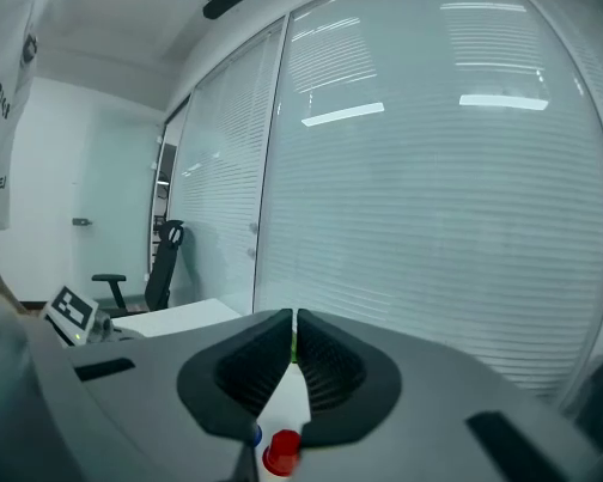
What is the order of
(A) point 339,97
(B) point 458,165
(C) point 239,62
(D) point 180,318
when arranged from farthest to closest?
(C) point 239,62 > (D) point 180,318 > (A) point 339,97 > (B) point 458,165

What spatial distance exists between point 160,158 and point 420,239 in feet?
8.46

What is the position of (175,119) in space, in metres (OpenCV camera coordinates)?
(-1.455, -1.389, 1.552)

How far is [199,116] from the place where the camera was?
1.01 metres

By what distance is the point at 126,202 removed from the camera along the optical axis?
59.55 inches

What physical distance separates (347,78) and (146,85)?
8.750 ft

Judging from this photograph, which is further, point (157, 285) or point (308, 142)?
point (157, 285)

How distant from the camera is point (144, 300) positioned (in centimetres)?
177.4

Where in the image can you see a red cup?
[281,450]

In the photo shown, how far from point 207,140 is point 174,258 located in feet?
2.33

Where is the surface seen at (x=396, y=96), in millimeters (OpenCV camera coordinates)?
(259, -377, 368)

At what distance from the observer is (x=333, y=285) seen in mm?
499

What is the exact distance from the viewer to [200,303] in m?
0.72

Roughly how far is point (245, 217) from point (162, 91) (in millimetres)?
2518

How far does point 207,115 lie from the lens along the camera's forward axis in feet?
3.09

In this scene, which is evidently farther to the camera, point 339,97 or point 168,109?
point 168,109

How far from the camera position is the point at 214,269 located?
843 millimetres

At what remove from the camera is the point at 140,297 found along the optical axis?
5.684 ft
